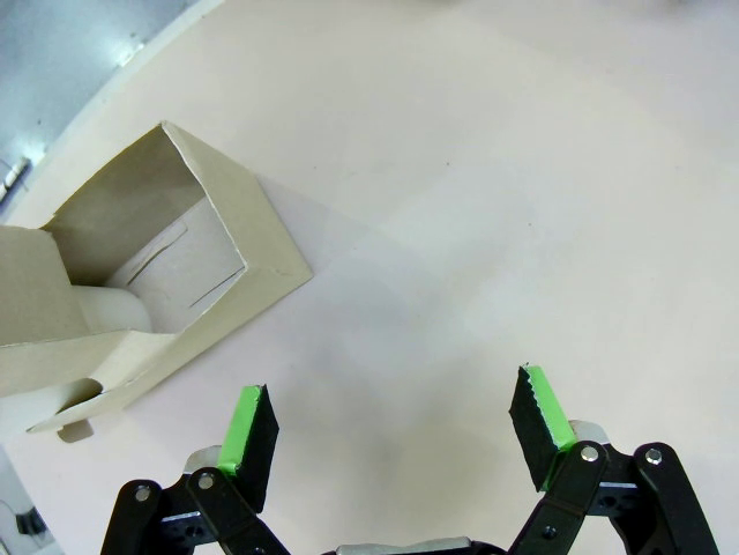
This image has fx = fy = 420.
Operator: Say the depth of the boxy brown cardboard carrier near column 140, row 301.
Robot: 26.2 cm
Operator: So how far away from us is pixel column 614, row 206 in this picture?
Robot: 22.4 cm
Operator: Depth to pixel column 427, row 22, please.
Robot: 24.6 cm
